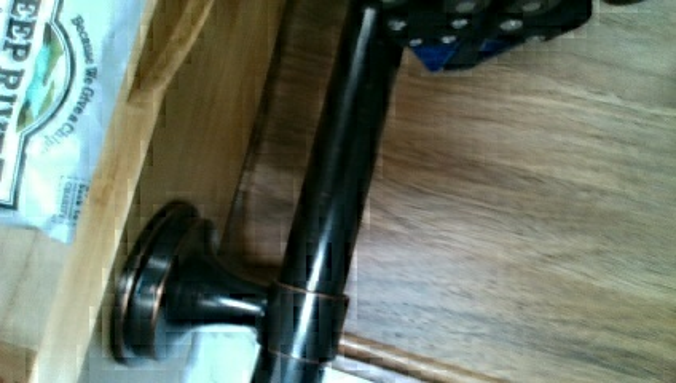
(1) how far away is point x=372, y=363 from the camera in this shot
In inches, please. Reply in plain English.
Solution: Seen from the camera, point x=372, y=363 lies at a depth of 8.4 in.
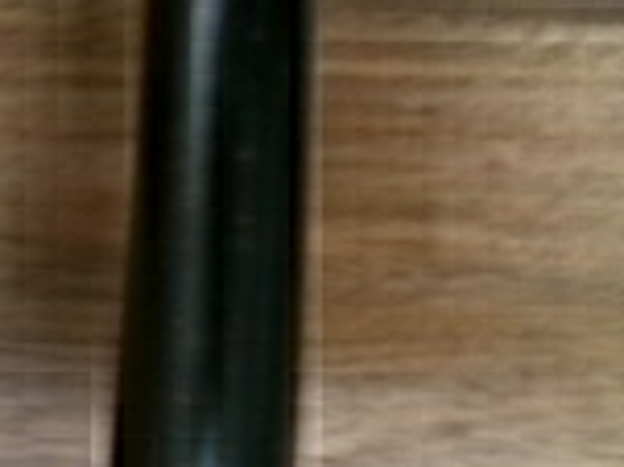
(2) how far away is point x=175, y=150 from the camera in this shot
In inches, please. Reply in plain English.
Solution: Seen from the camera, point x=175, y=150 lies at a depth of 5.8 in.
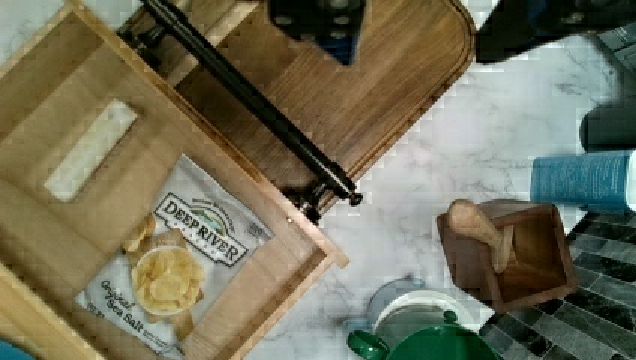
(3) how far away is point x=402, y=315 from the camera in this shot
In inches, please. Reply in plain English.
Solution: Seen from the camera, point x=402, y=315 lies at a depth of 18.1 in.
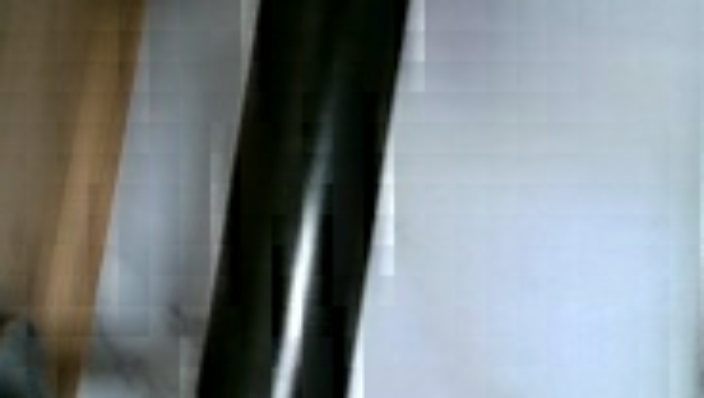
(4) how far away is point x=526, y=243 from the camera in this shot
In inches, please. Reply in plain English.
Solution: Seen from the camera, point x=526, y=243 lies at a depth of 10.4 in.
